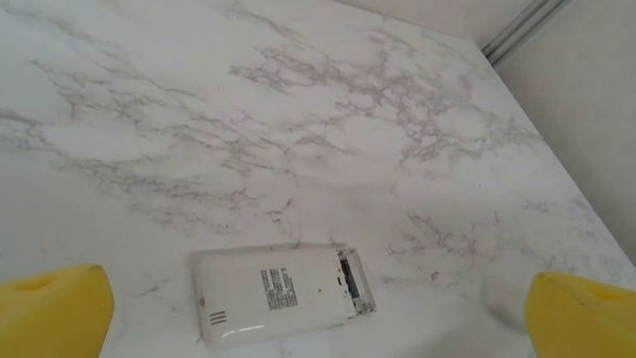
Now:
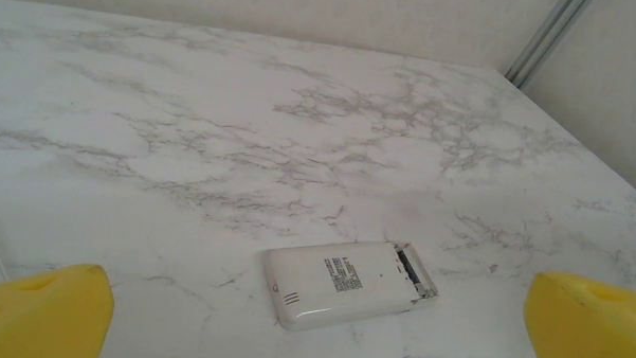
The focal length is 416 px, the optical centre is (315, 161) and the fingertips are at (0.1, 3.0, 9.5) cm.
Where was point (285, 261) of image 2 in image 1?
[217, 271]
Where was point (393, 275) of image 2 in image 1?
[332, 290]
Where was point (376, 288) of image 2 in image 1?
[312, 305]
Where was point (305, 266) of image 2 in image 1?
[238, 278]
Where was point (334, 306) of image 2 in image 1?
[265, 324]
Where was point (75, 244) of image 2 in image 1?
out of view
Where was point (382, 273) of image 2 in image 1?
[321, 288]
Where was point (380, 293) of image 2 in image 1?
[315, 310]
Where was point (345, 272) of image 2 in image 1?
[281, 287]
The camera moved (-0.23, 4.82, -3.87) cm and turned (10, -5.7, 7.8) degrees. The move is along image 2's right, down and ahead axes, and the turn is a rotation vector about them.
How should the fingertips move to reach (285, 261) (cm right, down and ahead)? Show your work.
Match in image 1: (217, 271)
Lens distortion: small
Without the rotation = (217, 271) rotated by (-10, 5.7, -7.8) degrees = (276, 361)
Parallax in y = 361 - 261 = 100 px
Pixels from centre = 361 - 161 = 200 px
Depth = (focal length × move down - pixels from centre × move ahead) / parallax = (416 × 4.82 - 200 × (-3.87)) / 100 = (2005.12 - (-774)) / 100 = 2779.12 / 100 = 27.8 cm
Right of the camera = (x - centre x) × depth / focal length = (285 - 315) × 27.8 / 416 = -2.0 cm
Down from the camera = (y - centre y) × depth / focal length = (261 - 161) × 27.8 / 416 = 6.7 cm
Offset = (right, down, depth) - fingertips = (-2.0, 6.7, 27.8) - (0.1, 3.0, 9.5) = (-2.1, 3.7, 18.3) cm
Is that point where the fingertips would close? no
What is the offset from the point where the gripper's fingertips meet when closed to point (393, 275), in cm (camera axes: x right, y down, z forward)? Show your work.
Match in image 1: (332, 290)
Lens distortion: small
Without the rotation = (332, 290) rotated by (-10, 5.7, -7.8) degrees = (401, 370)
Parallax in y = 370 - 275 = 95 px
Pixels from centre = 370 - 161 = 209 px
Depth = (focal length × move down - pixels from centre × move ahead) / parallax = (416 × 4.82 - 209 × (-3.87)) / 95 = (2005.12 - (-808.83)) / 95 = 2813.95 / 95 = 29.6 cm
Right of the camera = (x - centre x) × depth / focal length = (393 - 315) × 29.6 / 416 = 5.6 cm
Down from the camera = (y - centre y) × depth / focal length = (275 - 161) × 29.6 / 416 = 8.1 cm
Offset = (right, down, depth) - fingertips = (5.6, 8.1, 29.6) - (0.1, 3.0, 9.5) = (5.5, 5.1, 20.1) cm
Is that point where the fingertips would close? no
